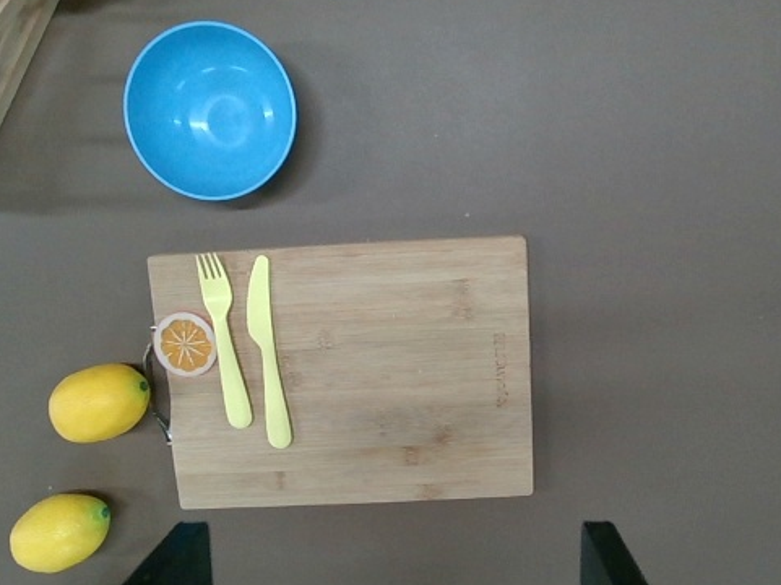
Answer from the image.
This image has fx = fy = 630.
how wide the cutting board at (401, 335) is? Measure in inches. 12.6 inches.
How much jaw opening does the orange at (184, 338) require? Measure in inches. 2.1 inches.
